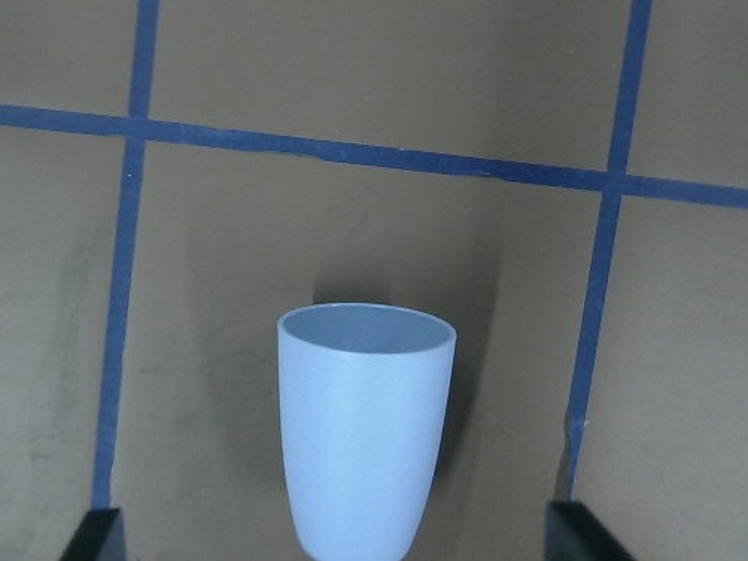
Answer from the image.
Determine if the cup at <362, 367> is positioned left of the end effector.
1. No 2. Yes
1
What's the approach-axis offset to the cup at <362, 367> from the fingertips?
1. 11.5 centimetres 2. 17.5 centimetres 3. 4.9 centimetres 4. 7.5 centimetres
1
